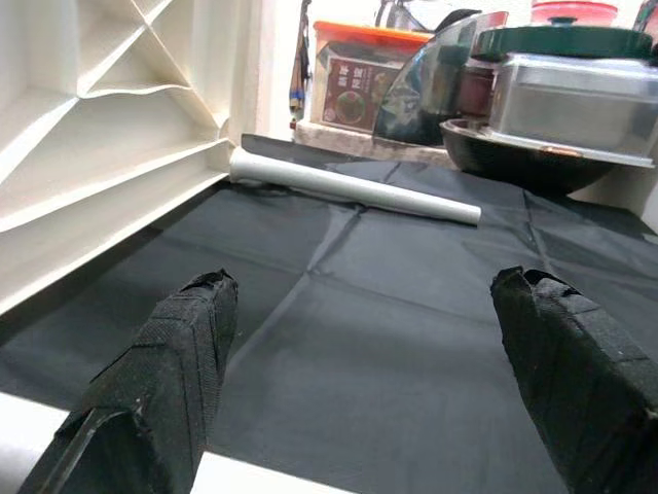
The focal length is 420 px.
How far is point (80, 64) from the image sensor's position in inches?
10.78

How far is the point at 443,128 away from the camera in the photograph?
90.1cm

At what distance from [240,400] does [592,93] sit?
732 mm

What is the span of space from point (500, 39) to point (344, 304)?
2.255 ft

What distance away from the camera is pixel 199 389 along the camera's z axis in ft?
0.26

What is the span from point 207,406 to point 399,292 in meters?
0.31

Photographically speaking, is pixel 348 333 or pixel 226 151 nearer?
pixel 348 333

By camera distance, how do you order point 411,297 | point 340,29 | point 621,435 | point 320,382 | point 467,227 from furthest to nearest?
point 340,29, point 467,227, point 411,297, point 320,382, point 621,435

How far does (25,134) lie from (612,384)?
0.964ft

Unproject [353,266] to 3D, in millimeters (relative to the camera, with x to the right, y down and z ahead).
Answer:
(21, 23, 415)

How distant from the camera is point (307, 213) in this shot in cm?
53.1

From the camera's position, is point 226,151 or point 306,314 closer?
point 306,314

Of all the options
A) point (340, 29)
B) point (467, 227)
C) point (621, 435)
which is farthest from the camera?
point (340, 29)

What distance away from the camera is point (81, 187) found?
0.994ft

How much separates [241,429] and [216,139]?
0.39m

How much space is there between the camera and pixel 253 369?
0.850ft

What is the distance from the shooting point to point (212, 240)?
424 mm

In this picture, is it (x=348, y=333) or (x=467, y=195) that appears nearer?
(x=348, y=333)

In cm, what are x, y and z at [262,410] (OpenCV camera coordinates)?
(-3.9, 9.3, 23.0)

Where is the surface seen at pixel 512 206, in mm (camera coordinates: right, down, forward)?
(295, -60, 674)

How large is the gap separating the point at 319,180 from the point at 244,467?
0.44 metres

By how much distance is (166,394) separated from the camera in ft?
0.22

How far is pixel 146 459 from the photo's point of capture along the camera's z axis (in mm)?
62
